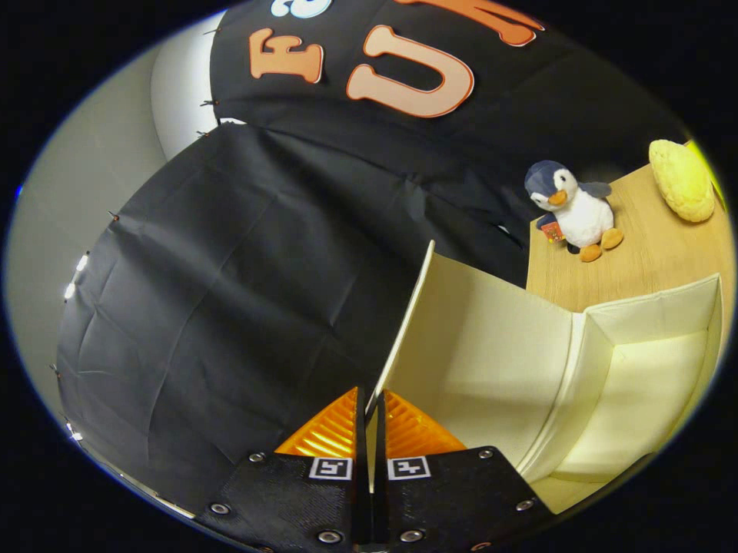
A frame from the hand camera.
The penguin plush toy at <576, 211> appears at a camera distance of 31 cm.
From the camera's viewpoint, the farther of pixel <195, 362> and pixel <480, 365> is pixel <195, 362>.
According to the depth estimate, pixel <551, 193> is 31 cm from the camera.
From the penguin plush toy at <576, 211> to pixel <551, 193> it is 6 cm.
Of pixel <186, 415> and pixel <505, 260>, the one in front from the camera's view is pixel <186, 415>.
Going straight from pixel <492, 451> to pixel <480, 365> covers 12 cm.
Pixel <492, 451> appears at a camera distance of 6 cm.
